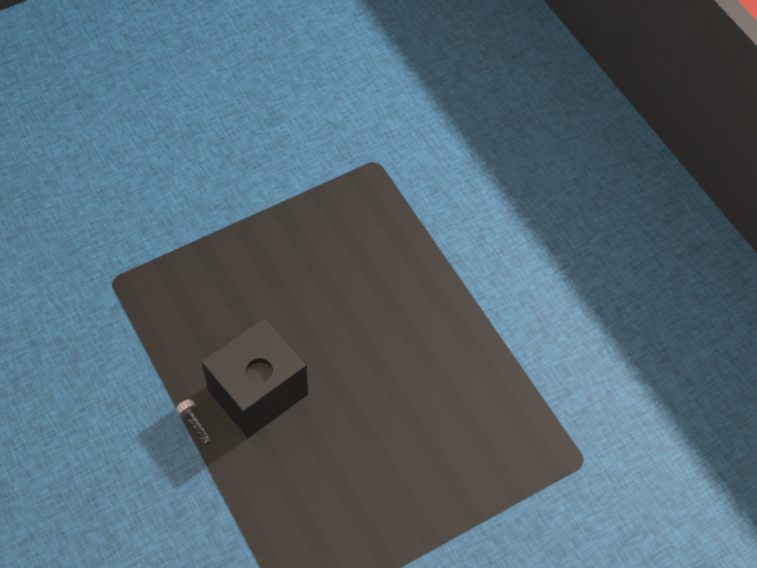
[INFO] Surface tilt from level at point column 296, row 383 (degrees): 90
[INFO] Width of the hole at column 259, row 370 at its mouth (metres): 0.026
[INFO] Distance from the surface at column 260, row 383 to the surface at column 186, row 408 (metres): 0.089
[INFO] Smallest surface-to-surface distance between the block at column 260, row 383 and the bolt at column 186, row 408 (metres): 0.020
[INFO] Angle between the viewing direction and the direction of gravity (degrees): 30
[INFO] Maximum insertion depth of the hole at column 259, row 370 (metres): 0.010
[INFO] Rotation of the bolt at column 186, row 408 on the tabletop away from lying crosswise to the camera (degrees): 56
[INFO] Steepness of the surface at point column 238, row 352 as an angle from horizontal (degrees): 0
